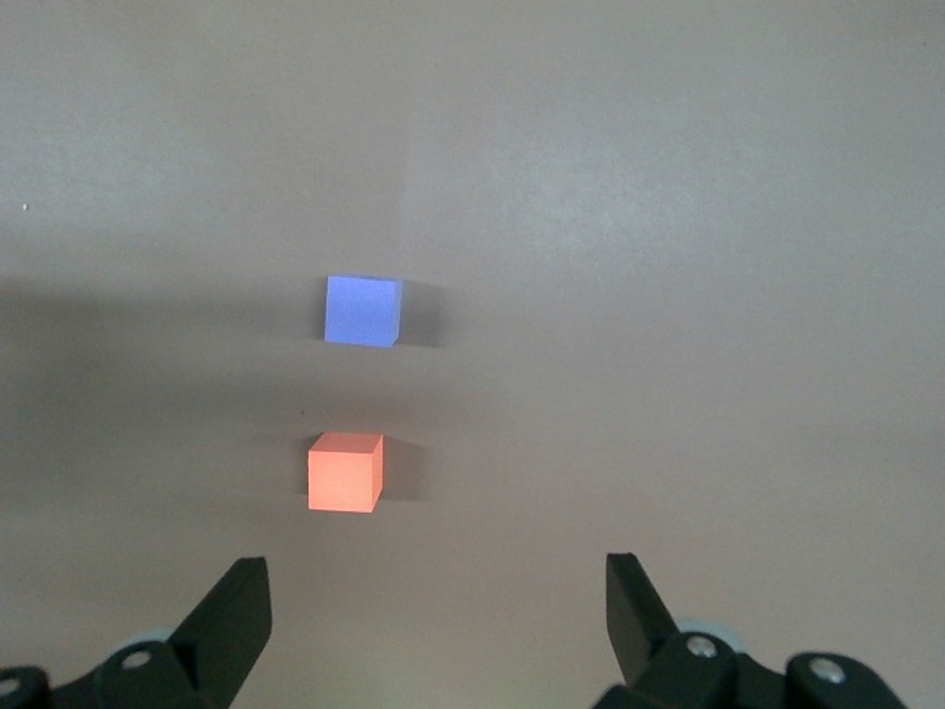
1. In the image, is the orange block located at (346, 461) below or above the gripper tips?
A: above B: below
A
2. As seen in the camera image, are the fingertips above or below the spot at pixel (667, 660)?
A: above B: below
A
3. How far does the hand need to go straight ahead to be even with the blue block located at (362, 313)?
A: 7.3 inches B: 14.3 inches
B
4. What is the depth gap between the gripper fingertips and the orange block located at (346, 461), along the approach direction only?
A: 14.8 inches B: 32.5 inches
A
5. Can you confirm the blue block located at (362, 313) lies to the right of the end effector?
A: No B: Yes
A
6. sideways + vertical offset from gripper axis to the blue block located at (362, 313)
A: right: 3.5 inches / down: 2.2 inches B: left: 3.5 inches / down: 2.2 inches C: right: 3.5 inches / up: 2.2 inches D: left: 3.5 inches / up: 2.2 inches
D
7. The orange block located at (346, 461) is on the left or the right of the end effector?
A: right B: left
B
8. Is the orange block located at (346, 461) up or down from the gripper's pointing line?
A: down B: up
A
